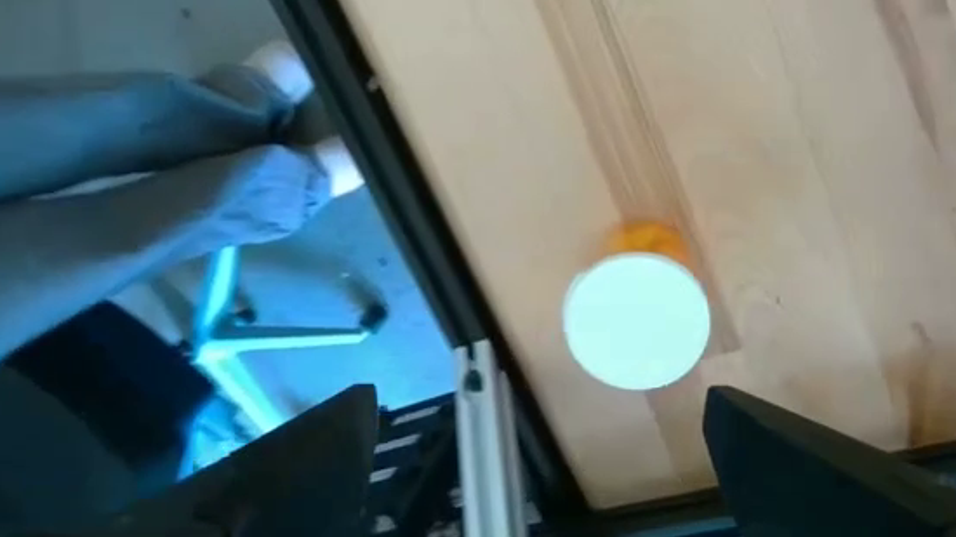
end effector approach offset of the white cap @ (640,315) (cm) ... 6.3
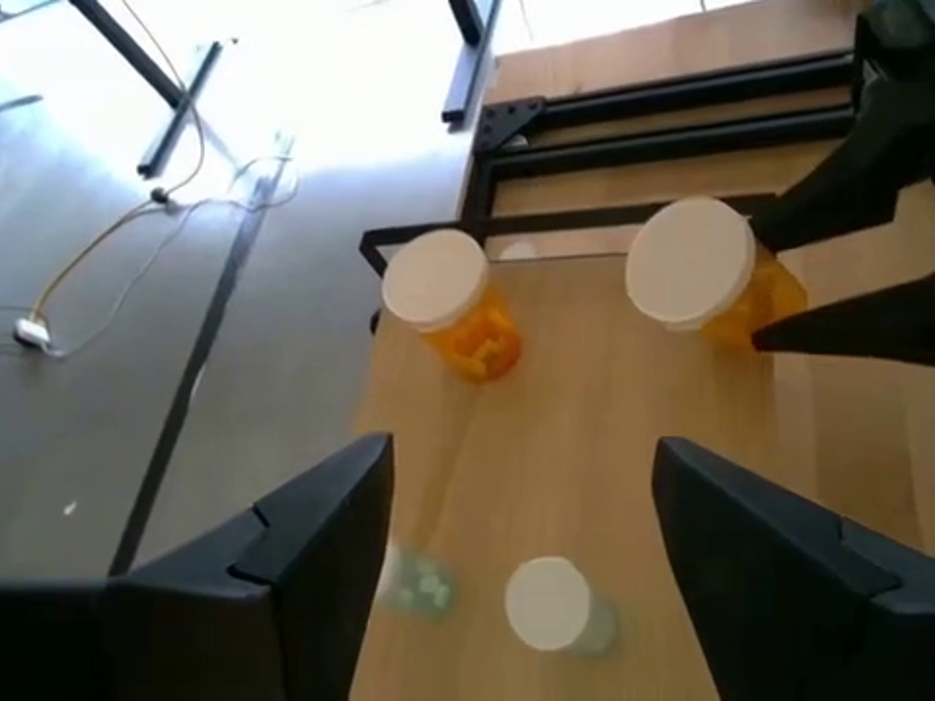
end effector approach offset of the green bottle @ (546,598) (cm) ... 6.3
